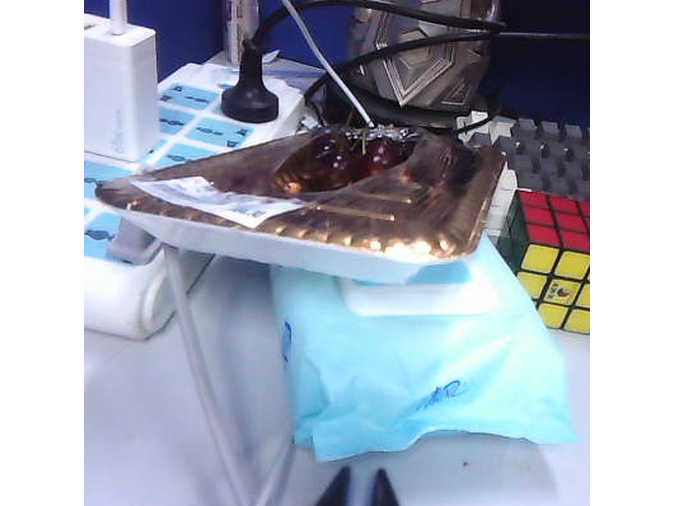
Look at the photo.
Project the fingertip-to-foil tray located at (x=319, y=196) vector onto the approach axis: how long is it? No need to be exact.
151 millimeters.

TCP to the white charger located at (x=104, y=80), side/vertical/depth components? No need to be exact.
Left 159 millimeters, up 5 millimeters, forward 243 millimeters.

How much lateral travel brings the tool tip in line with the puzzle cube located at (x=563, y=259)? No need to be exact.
Right 85 millimeters.

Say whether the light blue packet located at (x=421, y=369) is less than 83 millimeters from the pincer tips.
Nope.

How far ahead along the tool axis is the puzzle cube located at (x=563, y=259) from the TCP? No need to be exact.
203 millimeters.

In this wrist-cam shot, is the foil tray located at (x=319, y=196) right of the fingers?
Nope.

